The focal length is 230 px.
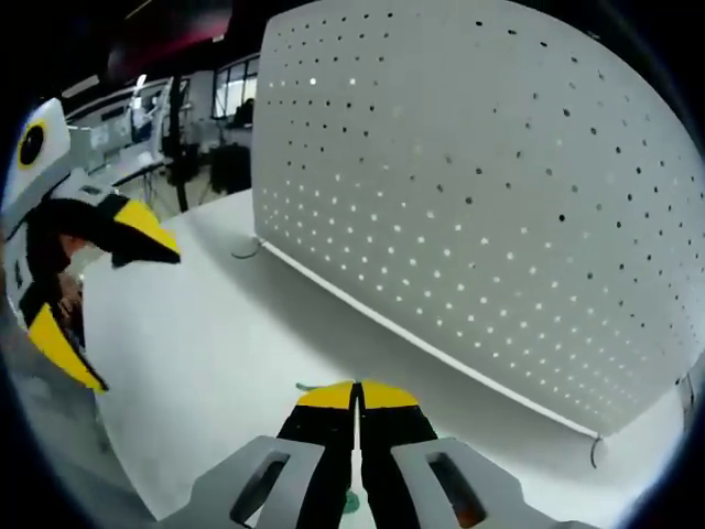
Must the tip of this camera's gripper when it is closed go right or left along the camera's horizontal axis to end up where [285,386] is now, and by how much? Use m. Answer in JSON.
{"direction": "left", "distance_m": 0.081}

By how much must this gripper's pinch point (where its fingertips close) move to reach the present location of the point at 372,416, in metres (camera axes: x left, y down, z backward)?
(0.005, -0.004, 0.056)

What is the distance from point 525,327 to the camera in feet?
0.58

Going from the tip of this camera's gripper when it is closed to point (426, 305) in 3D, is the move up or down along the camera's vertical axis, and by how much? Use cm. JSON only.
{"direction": "up", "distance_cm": 2.0}

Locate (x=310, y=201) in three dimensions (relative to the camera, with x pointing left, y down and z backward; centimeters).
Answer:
(5.5, -8.4, -26.4)

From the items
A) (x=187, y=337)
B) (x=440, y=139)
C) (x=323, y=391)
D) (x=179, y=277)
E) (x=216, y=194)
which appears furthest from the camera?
(x=216, y=194)

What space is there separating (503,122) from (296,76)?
0.710 ft

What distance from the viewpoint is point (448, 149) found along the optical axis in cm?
15.3

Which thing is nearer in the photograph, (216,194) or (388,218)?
(388,218)

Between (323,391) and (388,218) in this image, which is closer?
(323,391)

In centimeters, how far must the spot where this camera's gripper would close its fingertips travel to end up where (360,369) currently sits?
11.6

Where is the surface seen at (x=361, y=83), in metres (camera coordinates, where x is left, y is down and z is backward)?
(-0.005, -0.170, -0.159)

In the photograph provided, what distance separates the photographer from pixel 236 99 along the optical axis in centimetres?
270.1

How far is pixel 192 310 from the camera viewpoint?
245mm

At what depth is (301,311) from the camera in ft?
0.92

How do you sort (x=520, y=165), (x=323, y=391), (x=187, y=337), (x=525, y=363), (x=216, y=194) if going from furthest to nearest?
(x=216, y=194), (x=187, y=337), (x=525, y=363), (x=520, y=165), (x=323, y=391)

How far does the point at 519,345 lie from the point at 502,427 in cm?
10.3

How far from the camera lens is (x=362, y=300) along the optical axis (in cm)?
29.0

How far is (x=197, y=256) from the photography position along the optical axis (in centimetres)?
32.4

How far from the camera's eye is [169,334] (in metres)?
0.21

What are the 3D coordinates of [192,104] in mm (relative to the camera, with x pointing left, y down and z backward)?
(2900, -2972, -2515)

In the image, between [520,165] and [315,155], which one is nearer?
[520,165]

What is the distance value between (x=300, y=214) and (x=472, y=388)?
0.30m

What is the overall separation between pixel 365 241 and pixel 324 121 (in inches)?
5.35

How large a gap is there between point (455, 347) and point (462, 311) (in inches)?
2.09

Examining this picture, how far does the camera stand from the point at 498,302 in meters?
0.19

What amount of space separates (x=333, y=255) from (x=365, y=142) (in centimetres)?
14.0
